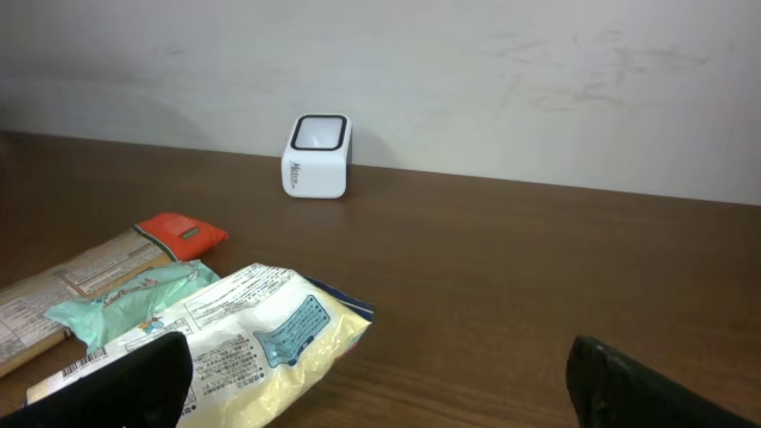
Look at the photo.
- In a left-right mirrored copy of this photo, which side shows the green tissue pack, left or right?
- right
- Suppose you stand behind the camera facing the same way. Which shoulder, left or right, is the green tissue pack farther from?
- right
